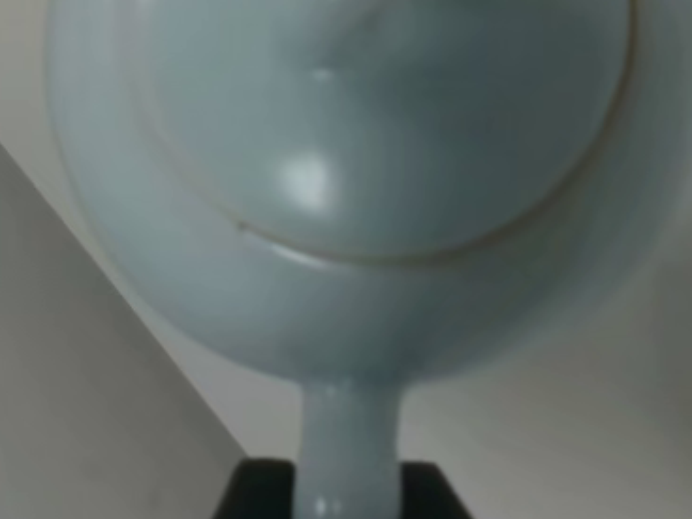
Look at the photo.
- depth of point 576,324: 239 millimeters
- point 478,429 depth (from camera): 281 millimeters
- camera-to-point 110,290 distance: 370 millimeters
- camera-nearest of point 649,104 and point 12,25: Point 649,104
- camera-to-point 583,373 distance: 250 millimeters
